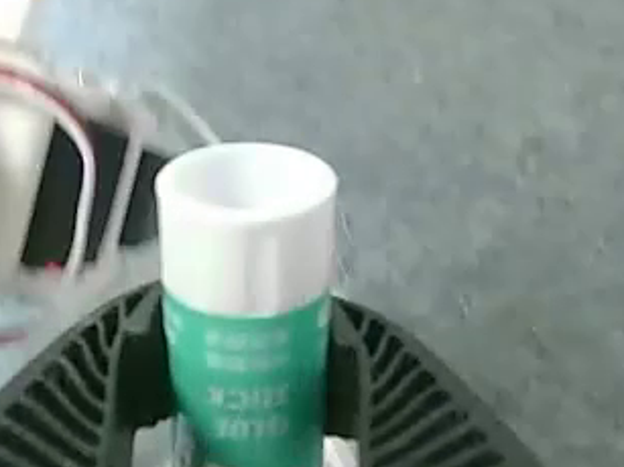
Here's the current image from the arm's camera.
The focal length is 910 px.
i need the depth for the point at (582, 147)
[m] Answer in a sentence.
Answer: The range from the camera to the point at (582, 147) is 0.527 metres.
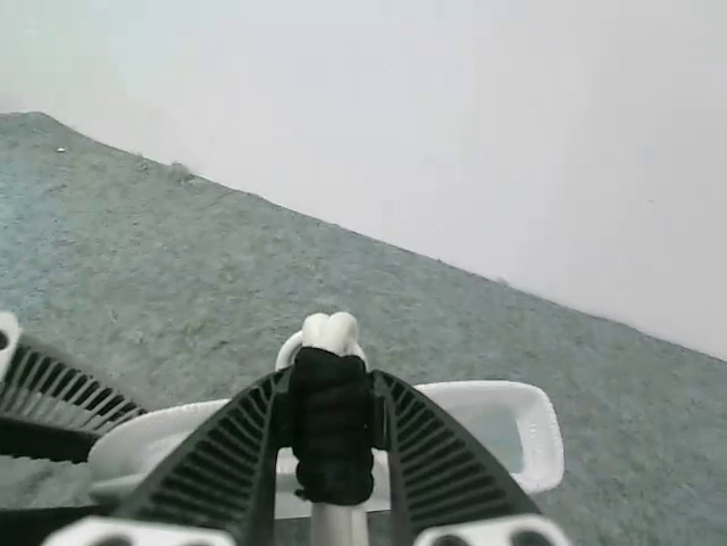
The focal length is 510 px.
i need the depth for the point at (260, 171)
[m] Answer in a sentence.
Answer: The range from the camera to the point at (260, 171) is 0.650 metres.
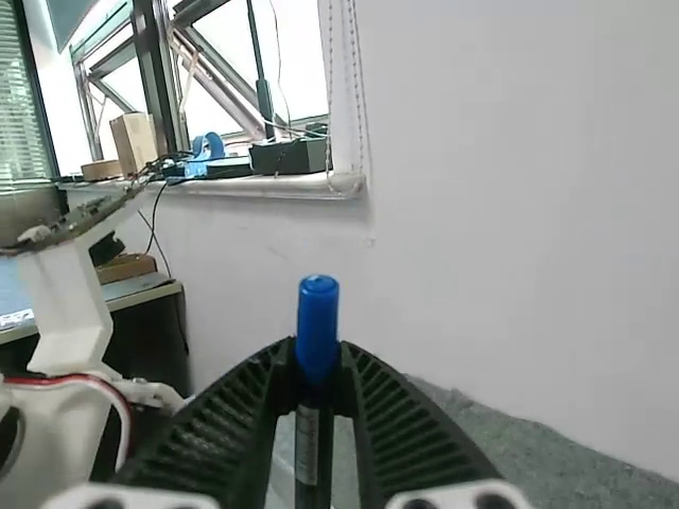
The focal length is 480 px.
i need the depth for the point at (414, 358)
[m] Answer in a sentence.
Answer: The range from the camera to the point at (414, 358) is 0.712 metres.
